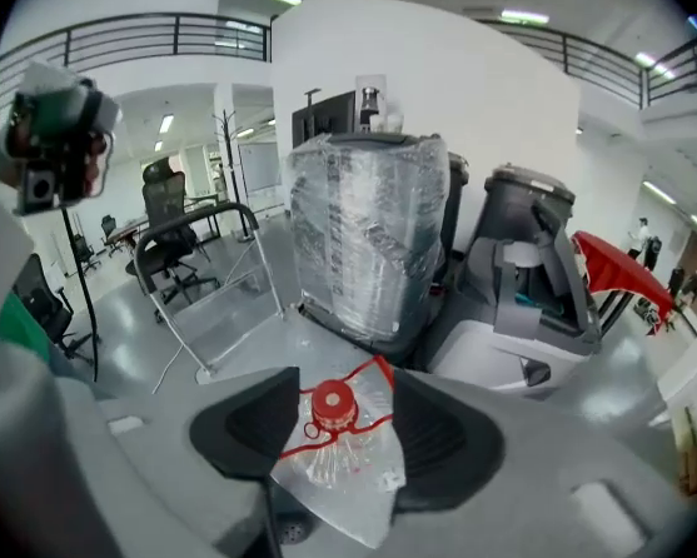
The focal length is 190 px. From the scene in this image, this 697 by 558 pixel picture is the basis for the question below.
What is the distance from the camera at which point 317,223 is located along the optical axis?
29.69 inches

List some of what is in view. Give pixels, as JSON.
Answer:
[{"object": "dark grey machine", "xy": [533, 280]}]

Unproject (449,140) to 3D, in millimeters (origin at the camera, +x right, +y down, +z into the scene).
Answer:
(977, -1331, 1462)

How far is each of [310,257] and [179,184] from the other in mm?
1338

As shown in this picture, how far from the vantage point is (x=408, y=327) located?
88.8cm

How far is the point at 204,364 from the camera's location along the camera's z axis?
2.217 feet

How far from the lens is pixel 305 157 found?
653 millimetres

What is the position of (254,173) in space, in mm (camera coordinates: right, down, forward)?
(-1660, -1877, 2904)

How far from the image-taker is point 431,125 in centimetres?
148.0

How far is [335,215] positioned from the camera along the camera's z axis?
68.5 centimetres

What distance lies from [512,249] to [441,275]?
2.723ft

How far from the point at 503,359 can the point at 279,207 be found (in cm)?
394.3

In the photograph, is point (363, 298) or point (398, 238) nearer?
point (398, 238)

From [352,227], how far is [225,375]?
86.7 cm

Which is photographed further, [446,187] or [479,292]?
[446,187]

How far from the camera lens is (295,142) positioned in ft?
7.104

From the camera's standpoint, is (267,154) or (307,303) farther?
(267,154)

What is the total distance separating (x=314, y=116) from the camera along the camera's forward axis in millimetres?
1739
